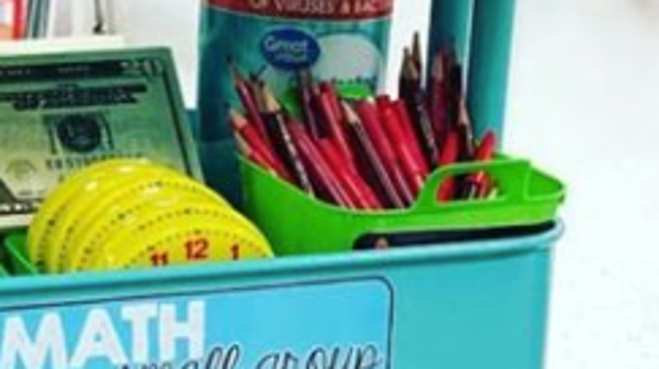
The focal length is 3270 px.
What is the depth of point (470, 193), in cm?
168.5
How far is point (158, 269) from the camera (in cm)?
158.4
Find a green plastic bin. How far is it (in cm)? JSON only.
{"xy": [416, 221], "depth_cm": 162.7}
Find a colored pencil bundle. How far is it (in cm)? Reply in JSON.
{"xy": [367, 137], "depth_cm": 169.5}
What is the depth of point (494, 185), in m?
1.68
